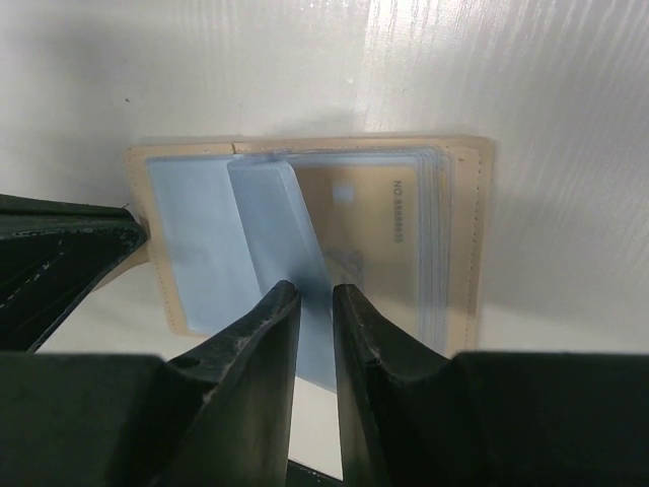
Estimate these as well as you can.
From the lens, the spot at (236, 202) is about 0.167 metres away.
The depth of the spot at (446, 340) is 0.187 metres.
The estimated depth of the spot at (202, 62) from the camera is 0.162 metres.
